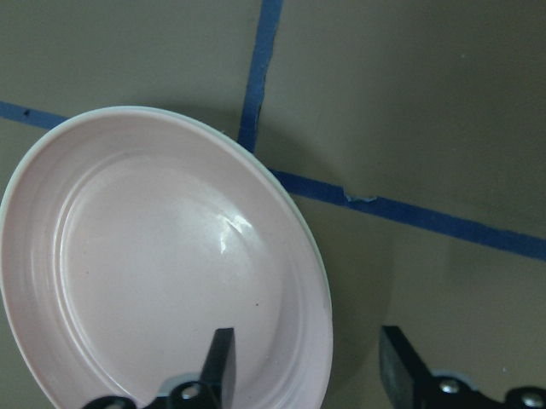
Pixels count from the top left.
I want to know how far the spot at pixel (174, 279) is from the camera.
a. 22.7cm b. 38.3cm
a. 22.7cm

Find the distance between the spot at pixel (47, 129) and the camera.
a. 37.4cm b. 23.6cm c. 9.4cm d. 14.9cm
b. 23.6cm

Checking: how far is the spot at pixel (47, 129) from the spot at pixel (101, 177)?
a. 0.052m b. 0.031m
a. 0.052m

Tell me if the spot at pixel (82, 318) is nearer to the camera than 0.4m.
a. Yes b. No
a. Yes

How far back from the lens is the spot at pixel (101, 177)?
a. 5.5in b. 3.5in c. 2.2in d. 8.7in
d. 8.7in

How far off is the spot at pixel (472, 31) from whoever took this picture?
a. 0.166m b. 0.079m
a. 0.166m

